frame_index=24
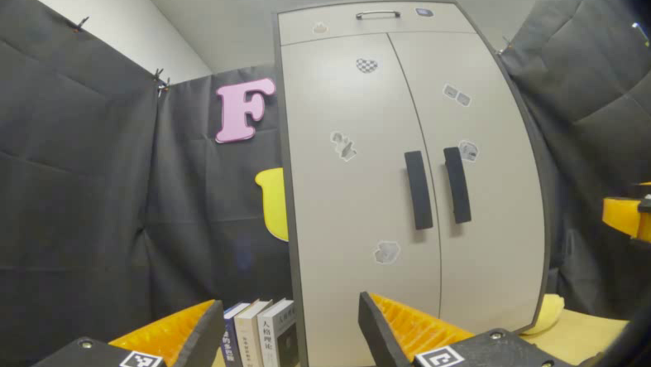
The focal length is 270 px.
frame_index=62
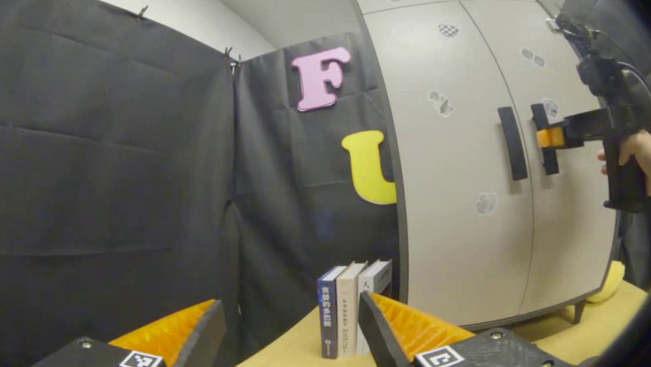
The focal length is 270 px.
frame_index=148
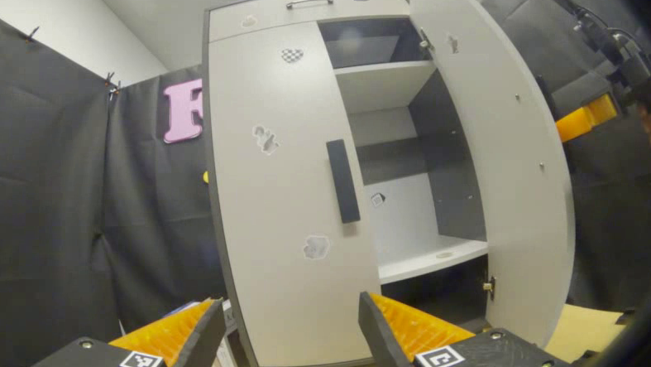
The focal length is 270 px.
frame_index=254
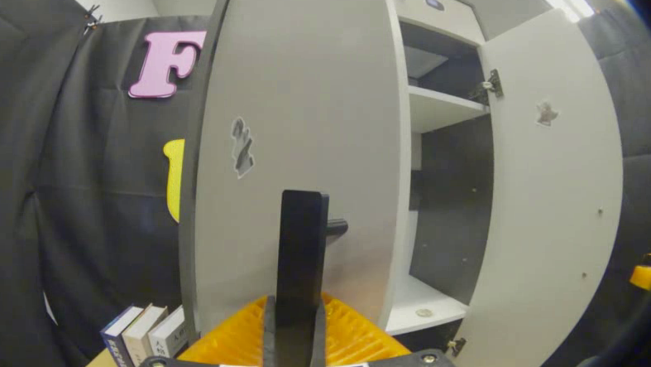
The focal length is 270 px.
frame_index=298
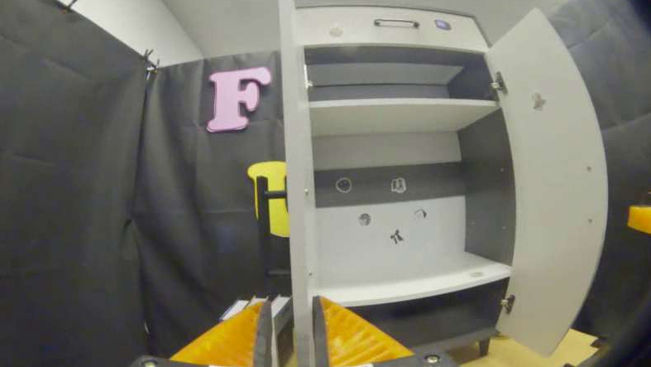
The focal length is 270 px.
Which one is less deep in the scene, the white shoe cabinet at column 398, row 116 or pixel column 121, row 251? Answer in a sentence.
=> It's the white shoe cabinet at column 398, row 116.
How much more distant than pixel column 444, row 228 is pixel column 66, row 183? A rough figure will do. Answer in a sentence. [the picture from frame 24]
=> My estimate is 0.12 m.
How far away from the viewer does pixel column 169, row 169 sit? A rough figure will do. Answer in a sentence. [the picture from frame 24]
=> I'd say 1.01 m.
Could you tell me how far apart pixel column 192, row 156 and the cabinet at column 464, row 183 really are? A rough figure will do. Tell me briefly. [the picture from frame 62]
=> 0.94 m or so.
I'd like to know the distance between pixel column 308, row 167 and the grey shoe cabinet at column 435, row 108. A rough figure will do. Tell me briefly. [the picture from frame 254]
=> Looks like 0.21 m.
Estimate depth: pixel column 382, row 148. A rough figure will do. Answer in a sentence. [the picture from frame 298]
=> The camera is 0.47 m from pixel column 382, row 148.
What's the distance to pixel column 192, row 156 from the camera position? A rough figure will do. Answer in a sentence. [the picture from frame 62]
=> I'd say 0.95 m.
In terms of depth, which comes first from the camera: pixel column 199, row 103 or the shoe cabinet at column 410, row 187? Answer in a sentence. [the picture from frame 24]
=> It's the shoe cabinet at column 410, row 187.
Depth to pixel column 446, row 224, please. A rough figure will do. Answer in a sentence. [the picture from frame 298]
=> I'd estimate 0.47 m.
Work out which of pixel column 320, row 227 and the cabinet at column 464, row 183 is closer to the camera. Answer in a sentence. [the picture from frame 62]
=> The cabinet at column 464, row 183 is closest.
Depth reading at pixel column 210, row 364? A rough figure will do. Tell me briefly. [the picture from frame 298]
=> Depth: 0.07 m.
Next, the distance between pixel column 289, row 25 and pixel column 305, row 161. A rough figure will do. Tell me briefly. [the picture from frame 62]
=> 2.14 m
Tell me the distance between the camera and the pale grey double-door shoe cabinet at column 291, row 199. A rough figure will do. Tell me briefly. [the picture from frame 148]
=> Approximately 0.44 m.
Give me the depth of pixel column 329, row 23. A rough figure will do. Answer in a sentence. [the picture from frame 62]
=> The depth is 2.34 m.
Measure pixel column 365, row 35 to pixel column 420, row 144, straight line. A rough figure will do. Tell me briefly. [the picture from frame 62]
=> approx 0.32 m
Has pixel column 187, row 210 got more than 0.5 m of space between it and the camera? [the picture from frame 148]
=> yes
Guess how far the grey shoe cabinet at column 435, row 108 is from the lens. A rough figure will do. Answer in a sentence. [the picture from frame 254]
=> The camera is 0.28 m from the grey shoe cabinet at column 435, row 108.
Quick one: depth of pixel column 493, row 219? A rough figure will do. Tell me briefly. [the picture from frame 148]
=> Looks like 0.44 m.
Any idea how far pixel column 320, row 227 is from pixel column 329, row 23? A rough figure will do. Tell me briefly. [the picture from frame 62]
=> ~2.46 m
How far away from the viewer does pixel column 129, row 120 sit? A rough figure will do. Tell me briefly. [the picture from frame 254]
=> Maybe 0.41 m.
